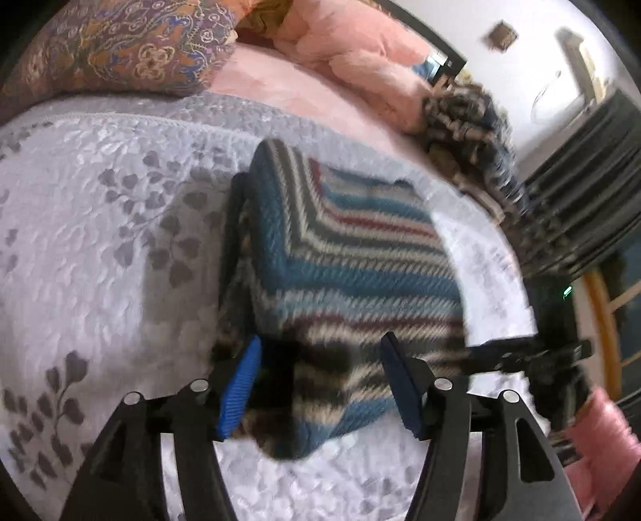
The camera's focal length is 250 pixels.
Work out how far the striped knit garment located at <345, 277> is from the camera's viewpoint. Measure in cm.
17.9 centimetres
What's the range from the camera to point <388, 466> (cm)?
18.3 centimetres
By how much does the camera's distance to point <133, 127> exceed its distance to point <129, 213> (cm)?
3.8 centimetres
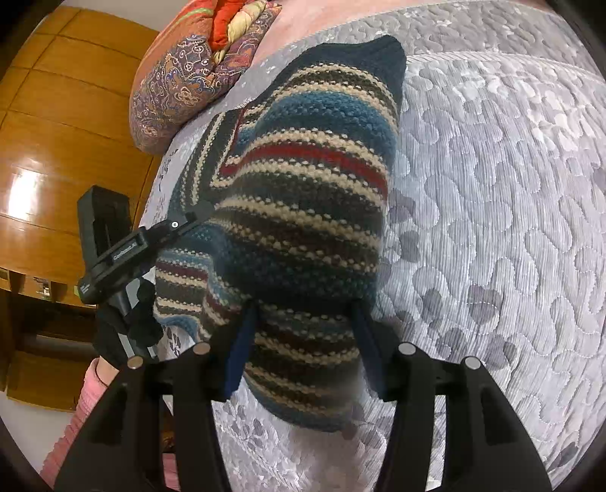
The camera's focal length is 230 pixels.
Work out how far the patterned cushion located at <181, 87> is from the camera's viewpoint. Measure in cm.
37.6 centimetres
What's the range from the camera to point <336, 230> (cm)?
11.5 centimetres
By how much does the camera's distance to point <169, 79> exceed its distance to point <476, 167> (cm)?
23.5 centimetres
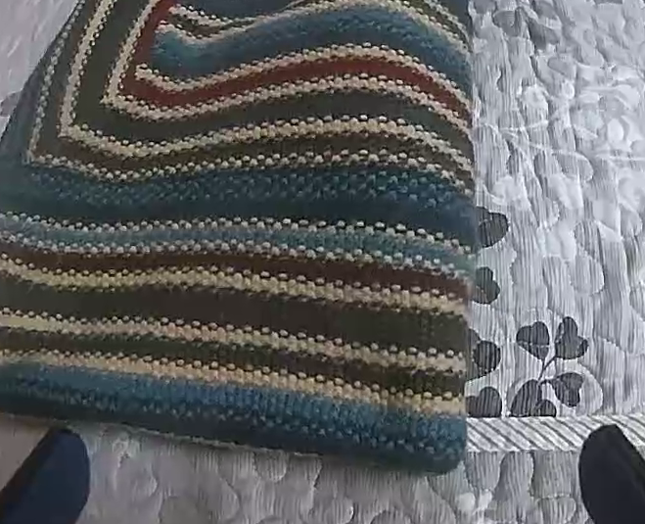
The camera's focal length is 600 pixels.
Work out how far point <112, 169> is from the camera's viewpoint. Measure in cm.
29.5 centimetres
What's the range from the camera to the sweater located at <227, 213> (cm)?
27.0 centimetres
